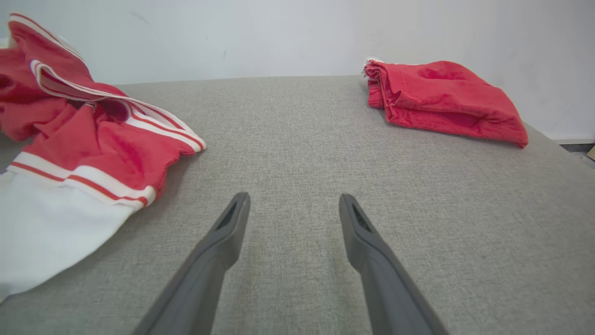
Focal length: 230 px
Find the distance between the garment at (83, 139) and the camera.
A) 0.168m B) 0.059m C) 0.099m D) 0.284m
A
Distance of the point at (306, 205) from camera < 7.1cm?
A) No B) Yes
A
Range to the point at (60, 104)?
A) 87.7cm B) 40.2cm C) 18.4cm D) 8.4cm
C
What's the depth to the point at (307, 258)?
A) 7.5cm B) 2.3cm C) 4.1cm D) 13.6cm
D
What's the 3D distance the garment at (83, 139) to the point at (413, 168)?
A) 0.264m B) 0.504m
A
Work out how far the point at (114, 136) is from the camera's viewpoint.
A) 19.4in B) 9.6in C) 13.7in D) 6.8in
D
